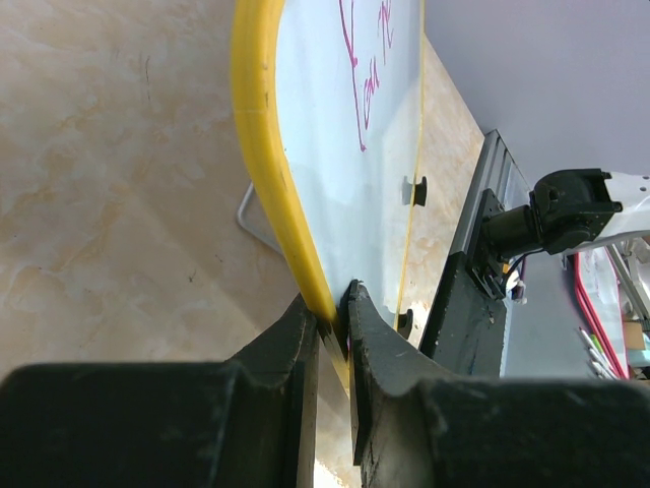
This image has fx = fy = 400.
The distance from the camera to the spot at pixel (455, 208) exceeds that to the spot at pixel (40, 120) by 13.3 inches.
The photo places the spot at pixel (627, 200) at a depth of 17.4 inches.
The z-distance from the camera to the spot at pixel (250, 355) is 3.3 inches.
